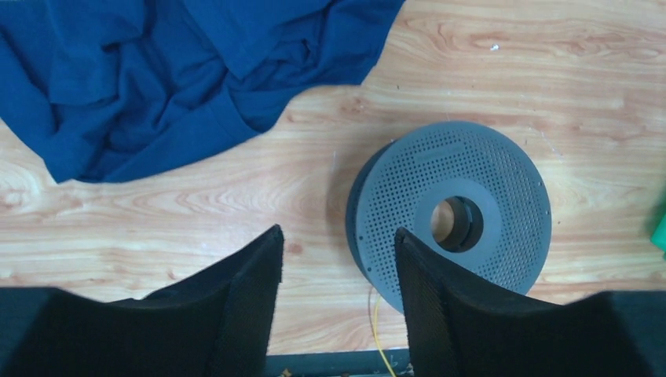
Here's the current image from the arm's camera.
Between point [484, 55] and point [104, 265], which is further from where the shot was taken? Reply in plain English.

Between point [104, 265] and point [484, 55], the greater distance from the camera belongs to point [484, 55].

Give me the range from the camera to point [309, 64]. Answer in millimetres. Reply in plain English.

In this image, the depth of point [309, 64] is roughly 347 millimetres.

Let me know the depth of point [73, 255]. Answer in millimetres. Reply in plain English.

The distance between the lens and point [73, 255] is 341 millimetres.

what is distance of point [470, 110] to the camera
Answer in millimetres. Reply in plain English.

The estimated depth of point [470, 110] from the camera is 399 millimetres.

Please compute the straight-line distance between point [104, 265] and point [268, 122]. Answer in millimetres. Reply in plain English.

The 3D distance between point [104, 265] and point [268, 122] comes to 223 millimetres.

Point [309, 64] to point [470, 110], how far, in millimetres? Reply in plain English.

The estimated distance from point [470, 110] to point [309, 64] is 196 millimetres.

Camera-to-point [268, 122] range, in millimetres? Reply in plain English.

From the viewpoint of this photo, point [268, 122] is 358 millimetres away.

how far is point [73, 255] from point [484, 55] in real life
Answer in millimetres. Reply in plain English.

Straight-line distance, point [484, 55] to point [73, 255]: 502 millimetres.

